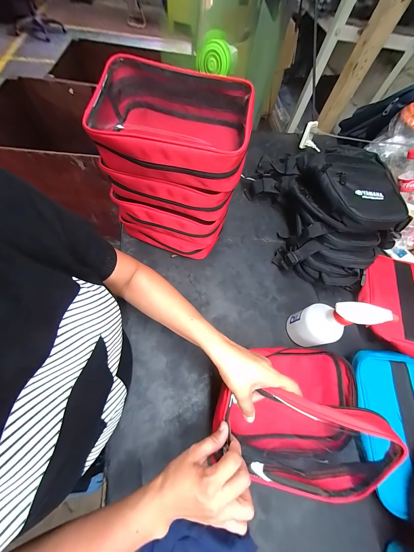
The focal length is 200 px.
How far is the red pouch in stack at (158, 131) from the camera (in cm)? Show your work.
Endpoints: (87, 106), (249, 141)
True size ≈ 27.7 cm
Size in the image = √((249 − 87)² + (141 − 106)²) = 166 px
Distance = focal length × true size / size in the image = 200 × 27.7 / 166 = 33.4 cm
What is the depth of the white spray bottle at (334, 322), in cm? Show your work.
Endpoints: (285, 329), (392, 312)
True size ≈ 21.0 cm
Size in the image = √((392 − 285)² + (329 − 312)²) = 108 px
Distance = focal length × true size / size in the image = 200 × 21.0 / 108 = 38.9 cm
